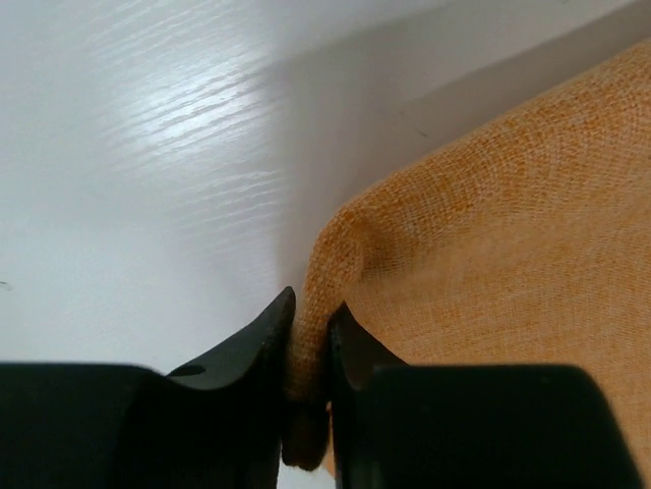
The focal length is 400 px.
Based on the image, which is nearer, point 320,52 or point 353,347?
point 353,347

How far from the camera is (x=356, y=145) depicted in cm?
15.9

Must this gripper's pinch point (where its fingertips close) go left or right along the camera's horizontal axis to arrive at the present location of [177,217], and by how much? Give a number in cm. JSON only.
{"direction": "left", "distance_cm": 6.0}

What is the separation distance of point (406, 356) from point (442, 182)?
0.096 metres

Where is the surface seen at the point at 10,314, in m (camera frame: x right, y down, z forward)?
(-0.164, 0.034, 0.206)

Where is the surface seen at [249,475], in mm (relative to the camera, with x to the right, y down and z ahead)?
(-14, 43, 74)

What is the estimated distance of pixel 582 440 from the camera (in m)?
0.030

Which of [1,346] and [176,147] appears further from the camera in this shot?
[1,346]

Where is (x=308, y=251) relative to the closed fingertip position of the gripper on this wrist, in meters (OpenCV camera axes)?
(-0.002, -0.015, 0.037)

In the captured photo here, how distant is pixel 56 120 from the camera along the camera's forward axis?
0.155 metres

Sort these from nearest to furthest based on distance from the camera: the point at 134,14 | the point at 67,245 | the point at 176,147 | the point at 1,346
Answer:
1. the point at 134,14
2. the point at 176,147
3. the point at 67,245
4. the point at 1,346

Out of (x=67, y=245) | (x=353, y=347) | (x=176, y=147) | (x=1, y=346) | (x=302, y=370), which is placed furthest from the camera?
(x=1, y=346)

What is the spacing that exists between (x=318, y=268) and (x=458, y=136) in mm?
85

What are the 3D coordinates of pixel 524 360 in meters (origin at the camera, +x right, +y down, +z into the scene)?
(0.102, 0.057, 0.203)

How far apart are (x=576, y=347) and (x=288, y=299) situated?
157 mm

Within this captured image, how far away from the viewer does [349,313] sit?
116mm

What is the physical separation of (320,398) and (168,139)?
116mm

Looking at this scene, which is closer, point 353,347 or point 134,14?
point 353,347

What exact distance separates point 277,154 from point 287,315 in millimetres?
73

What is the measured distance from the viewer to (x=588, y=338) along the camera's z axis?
0.639ft

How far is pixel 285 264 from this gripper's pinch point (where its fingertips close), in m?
0.044

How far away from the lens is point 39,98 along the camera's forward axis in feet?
0.495

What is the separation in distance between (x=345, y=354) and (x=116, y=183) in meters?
0.135

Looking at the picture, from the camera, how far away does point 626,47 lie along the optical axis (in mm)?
143

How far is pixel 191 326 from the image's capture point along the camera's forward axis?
8.31 inches

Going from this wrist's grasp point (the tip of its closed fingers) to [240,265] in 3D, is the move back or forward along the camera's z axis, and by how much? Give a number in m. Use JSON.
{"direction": "forward", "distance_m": 0.042}

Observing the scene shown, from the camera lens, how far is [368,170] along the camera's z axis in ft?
0.539
